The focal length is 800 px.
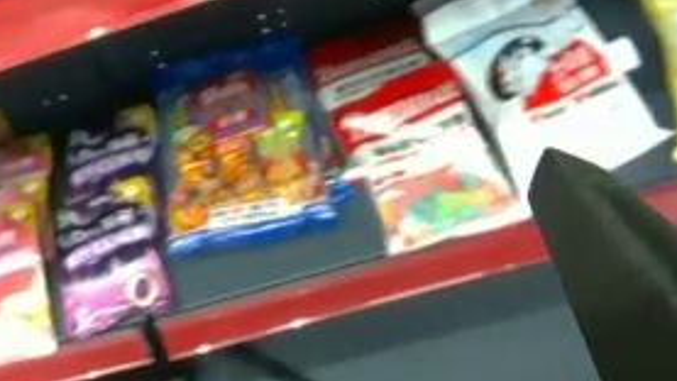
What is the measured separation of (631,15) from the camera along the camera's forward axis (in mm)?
869

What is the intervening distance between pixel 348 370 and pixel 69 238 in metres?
0.469

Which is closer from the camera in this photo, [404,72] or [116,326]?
[116,326]

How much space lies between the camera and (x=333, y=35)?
3.000 ft

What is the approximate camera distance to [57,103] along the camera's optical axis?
884 mm

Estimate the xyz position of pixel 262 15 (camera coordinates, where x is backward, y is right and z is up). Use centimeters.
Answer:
(-87.5, -8.3, 18.5)

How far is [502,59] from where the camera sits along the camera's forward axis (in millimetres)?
805

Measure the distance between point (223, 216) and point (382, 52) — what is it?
24.7 cm

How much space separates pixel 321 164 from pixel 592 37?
0.884 feet

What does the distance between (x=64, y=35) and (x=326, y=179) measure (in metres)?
0.399

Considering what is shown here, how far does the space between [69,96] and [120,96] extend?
58mm

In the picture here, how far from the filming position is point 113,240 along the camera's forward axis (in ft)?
2.583

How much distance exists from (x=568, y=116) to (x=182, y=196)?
1.176 ft

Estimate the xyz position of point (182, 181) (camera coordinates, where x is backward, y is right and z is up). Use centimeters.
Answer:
(-79.4, -15.5, 0.7)

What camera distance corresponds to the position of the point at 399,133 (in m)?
0.782

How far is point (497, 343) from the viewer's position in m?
1.126

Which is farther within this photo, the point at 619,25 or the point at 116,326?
the point at 619,25

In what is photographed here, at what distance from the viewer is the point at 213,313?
75.4cm

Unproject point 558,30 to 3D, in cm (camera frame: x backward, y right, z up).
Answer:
(-81.4, 19.6, 14.6)

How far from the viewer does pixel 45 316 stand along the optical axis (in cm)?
75.8
